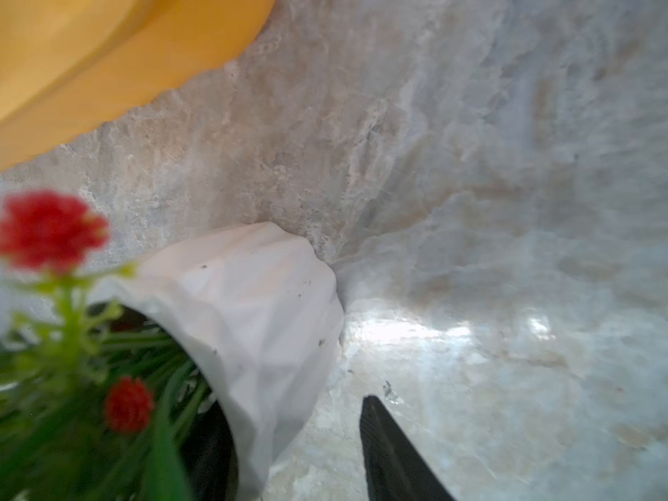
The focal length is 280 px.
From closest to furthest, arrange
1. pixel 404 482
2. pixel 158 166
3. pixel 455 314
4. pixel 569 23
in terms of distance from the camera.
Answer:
1. pixel 404 482
2. pixel 569 23
3. pixel 455 314
4. pixel 158 166

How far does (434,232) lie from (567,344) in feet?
0.231

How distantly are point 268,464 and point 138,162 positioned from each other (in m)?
0.177

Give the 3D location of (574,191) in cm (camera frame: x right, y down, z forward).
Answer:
(9.1, -2.1, 12.0)

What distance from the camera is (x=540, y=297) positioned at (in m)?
0.132

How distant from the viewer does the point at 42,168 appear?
0.626ft

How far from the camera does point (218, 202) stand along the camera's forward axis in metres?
0.159

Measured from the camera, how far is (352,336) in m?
0.158

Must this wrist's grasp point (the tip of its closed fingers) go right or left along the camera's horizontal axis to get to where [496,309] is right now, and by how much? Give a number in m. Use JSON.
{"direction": "right", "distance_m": 0.083}

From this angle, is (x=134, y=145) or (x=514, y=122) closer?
(x=514, y=122)

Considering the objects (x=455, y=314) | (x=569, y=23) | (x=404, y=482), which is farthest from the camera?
(x=455, y=314)

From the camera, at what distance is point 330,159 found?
138mm

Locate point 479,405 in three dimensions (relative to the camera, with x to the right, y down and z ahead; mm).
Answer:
(71, 72, 149)

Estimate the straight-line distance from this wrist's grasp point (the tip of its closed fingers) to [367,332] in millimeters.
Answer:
67

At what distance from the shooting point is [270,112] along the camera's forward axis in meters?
0.140

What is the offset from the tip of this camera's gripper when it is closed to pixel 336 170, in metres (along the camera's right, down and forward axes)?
(0.011, -0.087, 0.044)

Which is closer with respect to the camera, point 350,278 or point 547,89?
point 547,89

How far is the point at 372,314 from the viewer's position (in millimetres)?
152

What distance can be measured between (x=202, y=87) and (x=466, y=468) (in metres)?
0.237

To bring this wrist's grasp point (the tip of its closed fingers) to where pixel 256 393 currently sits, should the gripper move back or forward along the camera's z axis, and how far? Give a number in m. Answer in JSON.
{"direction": "back", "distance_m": 0.018}

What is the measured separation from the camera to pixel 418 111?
125 millimetres

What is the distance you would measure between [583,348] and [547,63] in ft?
0.354

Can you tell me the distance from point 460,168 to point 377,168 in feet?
0.113

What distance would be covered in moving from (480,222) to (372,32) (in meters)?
0.089

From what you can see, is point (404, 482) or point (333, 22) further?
point (333, 22)

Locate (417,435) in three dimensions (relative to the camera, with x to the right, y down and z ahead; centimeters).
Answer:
(4.5, 9.5, 16.2)

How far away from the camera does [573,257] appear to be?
0.412 feet
